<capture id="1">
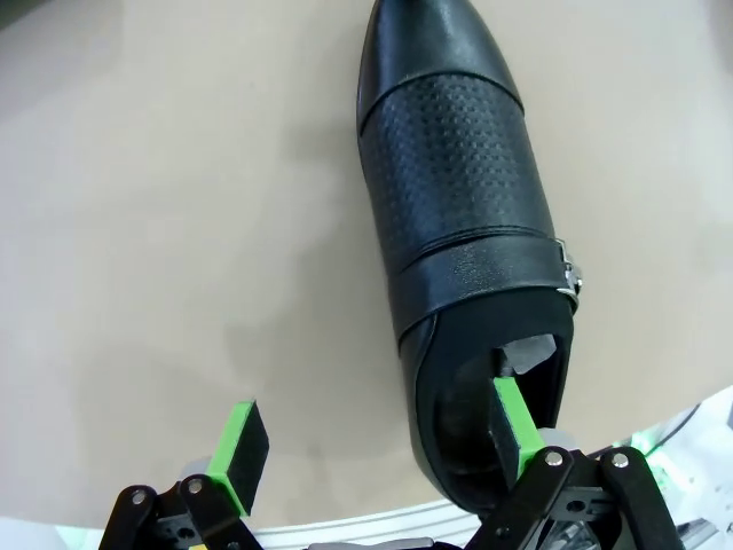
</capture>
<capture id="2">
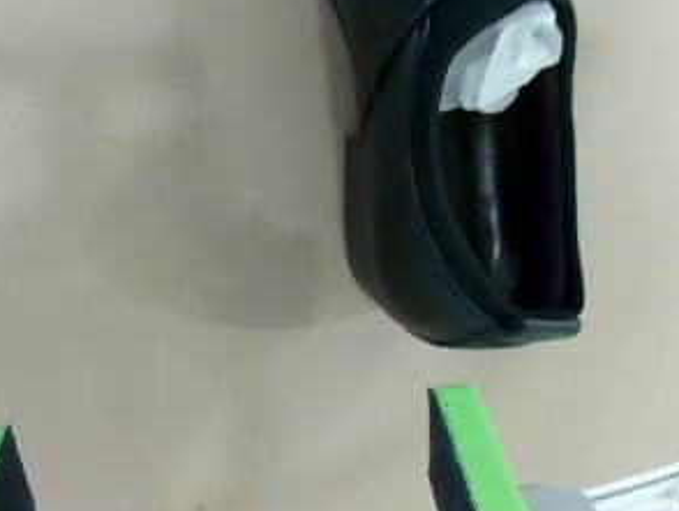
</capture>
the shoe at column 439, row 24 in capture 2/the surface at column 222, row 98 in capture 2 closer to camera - The shoe at column 439, row 24 in capture 2.
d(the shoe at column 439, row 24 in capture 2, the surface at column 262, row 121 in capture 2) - 96mm.
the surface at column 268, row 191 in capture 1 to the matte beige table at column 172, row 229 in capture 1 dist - 57mm.
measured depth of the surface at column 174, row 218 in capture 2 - 315mm.
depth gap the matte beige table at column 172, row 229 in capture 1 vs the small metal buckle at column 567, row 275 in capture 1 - 51mm.
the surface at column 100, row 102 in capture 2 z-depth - 296mm.
